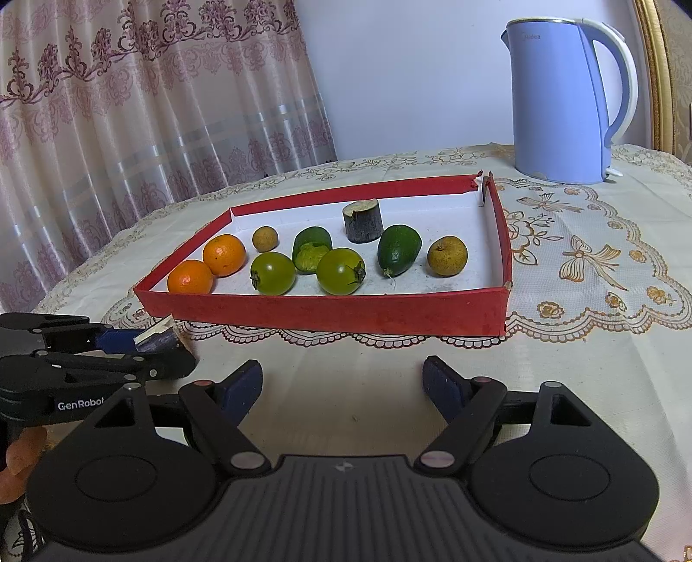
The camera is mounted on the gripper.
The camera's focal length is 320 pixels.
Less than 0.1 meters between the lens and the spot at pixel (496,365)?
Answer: No
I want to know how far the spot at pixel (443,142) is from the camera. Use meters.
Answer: ~1.010 meters
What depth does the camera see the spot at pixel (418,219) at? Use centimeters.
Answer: ~30.3 centimeters
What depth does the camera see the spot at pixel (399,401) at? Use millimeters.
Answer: ~151 millimeters
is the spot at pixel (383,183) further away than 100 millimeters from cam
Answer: Yes
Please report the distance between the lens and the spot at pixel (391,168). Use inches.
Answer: ~19.4 inches
